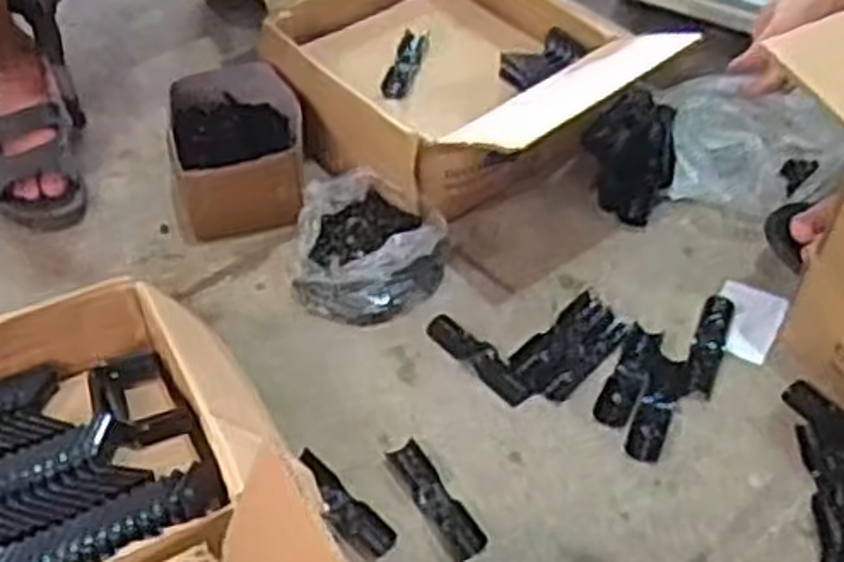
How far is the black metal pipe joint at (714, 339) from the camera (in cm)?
104.5
